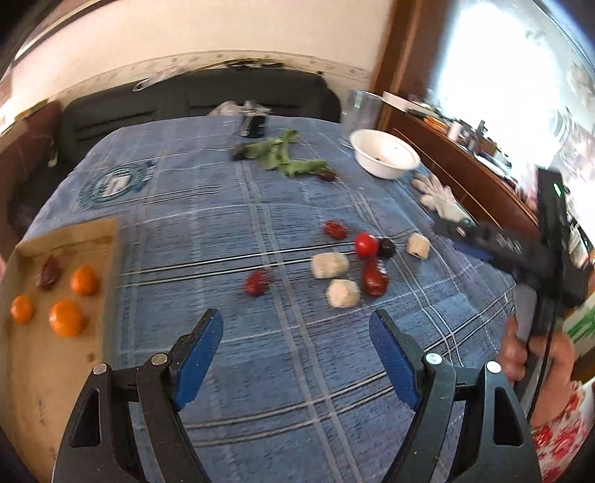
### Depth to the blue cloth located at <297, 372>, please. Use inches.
6.6 in

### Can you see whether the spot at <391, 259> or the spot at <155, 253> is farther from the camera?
the spot at <391, 259>

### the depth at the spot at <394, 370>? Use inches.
3.0 in

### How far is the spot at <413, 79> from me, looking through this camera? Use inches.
33.2 in

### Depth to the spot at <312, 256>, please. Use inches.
10.0 in

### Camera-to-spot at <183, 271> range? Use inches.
8.3 in

